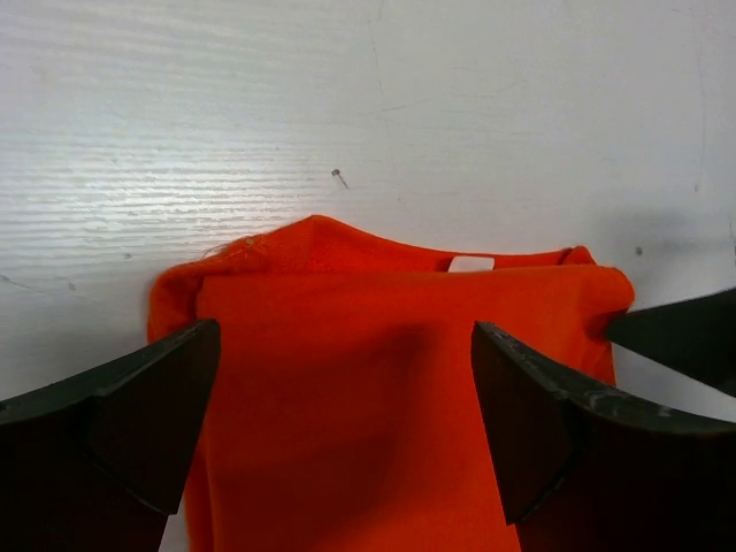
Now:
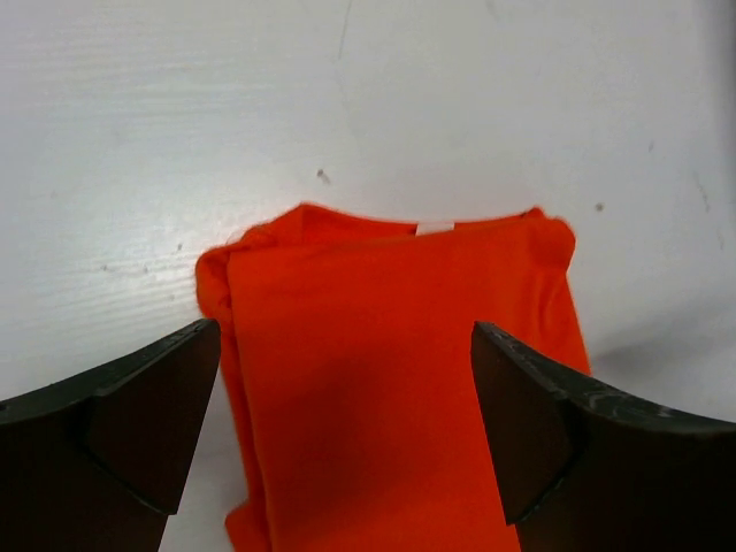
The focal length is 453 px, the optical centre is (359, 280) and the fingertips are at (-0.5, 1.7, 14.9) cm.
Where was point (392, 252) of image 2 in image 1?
[417, 288]
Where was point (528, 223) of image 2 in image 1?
[582, 273]
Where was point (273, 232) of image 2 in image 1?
[267, 251]
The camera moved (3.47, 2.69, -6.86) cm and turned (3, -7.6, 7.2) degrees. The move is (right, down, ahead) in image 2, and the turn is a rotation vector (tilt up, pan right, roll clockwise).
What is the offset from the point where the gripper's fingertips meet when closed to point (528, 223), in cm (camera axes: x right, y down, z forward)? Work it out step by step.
Match in image 1: (582, 273)
Lens distortion: small
Without the rotation = (582, 273) rotated by (-3, 7.6, -7.2) degrees = (661, 263)
Shift in x = 661 − 528 = 133 px
Pixels from centre = 661 − 359 = 302 px
Depth = (focal length × move right − pixels from centre × move ahead) / shift = (453 × 3.47 − 302 × (-6.86)) / 133 = (1571.91 − (-2071.72)) / 133 = 3643.63 / 133 = 27.4 cm
Right of the camera = (x − centre x) × depth / focal length = (528 − 359) × 27.4 / 453 = 10.2 cm
Down from the camera = (y − centre y) × depth / focal length = (223 − 280) × 27.4 / 453 = -3.4 cm
From the fingertips = (right, down, depth) − fingertips = (10.2, -3.4, 27.4) − (-0.5, 1.7, 14.9) = (10.7, -5.1, 12.5) cm
Would closing now pinch that exact spot? no
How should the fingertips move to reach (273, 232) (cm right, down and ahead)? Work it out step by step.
Match in image 1: (267, 251)
Lens distortion: small
Without the rotation = (267, 251) rotated by (-3, 7.6, -7.2) degrees = (327, 283)
Shift in x = 327 − 273 = 54 px
Pixels from centre = 327 − 359 = -32 px
Depth = (focal length × move right − pixels from centre × move ahead) / shift = (453 × 3.47 − (-32) × (-6.86)) / 54 = (1571.91 − 219.52) / 54 = 1352.39 / 54 = 25.0 cm
Right of the camera = (x − centre x) × depth / focal length = (273 − 359) × 25.0 / 453 = -4.7 cm
Down from the camera = (y − centre y) × depth / focal length = (232 − 280) × 25.0 / 453 = -2.6 cm
From the fingertips = (right, down, depth) − fingertips = (-4.7, -2.6, 25.0) − (-0.5, 1.7, 14.9) = (-4.2, -4.3, 10.1) cm
Would closing now pinch that exact spot? no
